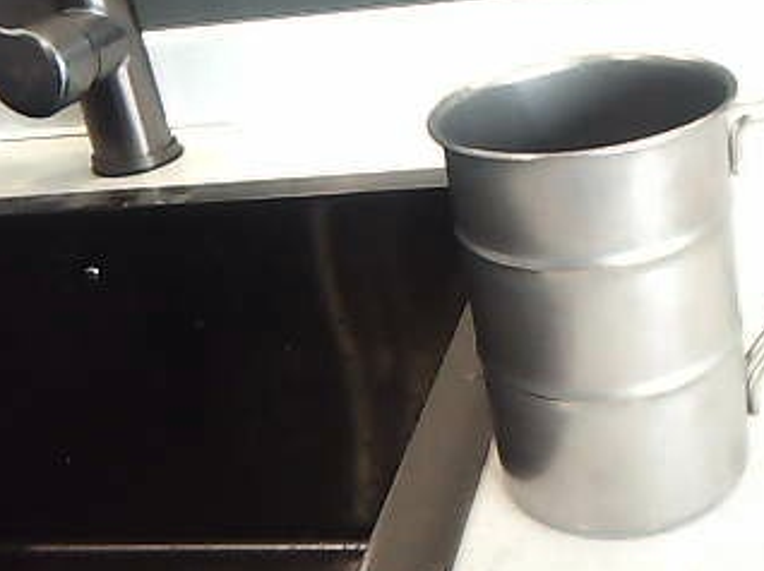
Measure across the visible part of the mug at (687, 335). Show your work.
Real span ≈ 11.7 cm
Edge pixels: (627, 55), (722, 496)
Span in the image = √((722 - 627)² + (496 - 55)²) = 451 px
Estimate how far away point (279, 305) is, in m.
0.51
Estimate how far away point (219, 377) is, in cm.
53.2
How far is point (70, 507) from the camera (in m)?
0.58
